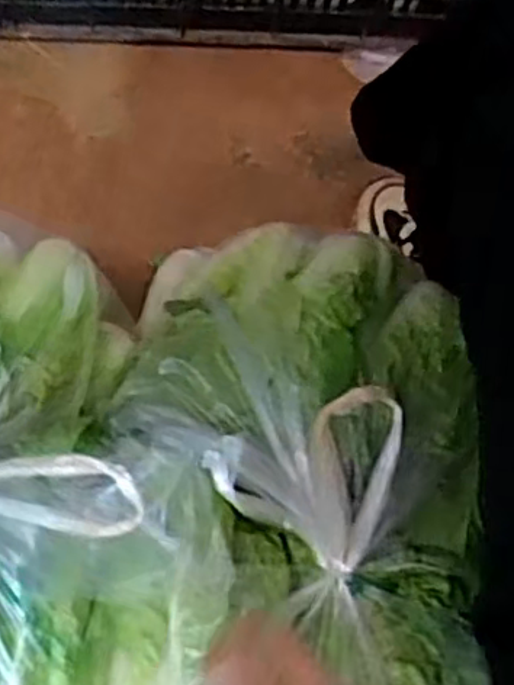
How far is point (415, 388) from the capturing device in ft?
1.777

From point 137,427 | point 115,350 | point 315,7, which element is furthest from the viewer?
point 315,7

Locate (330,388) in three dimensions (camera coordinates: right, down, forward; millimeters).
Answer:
(45, 27, 542)

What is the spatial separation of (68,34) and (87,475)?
574mm

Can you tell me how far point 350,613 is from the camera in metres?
0.511

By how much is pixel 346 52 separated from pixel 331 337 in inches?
18.88

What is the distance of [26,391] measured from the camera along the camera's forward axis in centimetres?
52.6

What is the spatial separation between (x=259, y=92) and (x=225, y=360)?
0.452 metres

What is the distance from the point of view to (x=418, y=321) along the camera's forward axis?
572mm

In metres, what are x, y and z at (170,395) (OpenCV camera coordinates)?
(-0.057, 0.032, 0.534)

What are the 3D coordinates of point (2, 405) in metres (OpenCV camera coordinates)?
(-0.163, 0.039, 0.518)

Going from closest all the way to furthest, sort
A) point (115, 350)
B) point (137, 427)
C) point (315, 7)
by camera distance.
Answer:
point (137, 427)
point (115, 350)
point (315, 7)

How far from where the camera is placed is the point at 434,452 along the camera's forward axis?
54.1 centimetres

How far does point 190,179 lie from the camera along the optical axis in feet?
2.839

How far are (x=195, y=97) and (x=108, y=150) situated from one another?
0.114m

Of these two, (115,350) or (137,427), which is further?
(115,350)

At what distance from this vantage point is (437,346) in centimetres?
56.9

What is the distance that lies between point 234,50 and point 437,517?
56.2 centimetres

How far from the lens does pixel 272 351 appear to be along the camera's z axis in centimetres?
54.6

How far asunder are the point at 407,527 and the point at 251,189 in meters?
0.435

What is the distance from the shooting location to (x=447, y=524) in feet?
1.755

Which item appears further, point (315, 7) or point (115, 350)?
point (315, 7)

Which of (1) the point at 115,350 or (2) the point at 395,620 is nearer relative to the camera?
(2) the point at 395,620
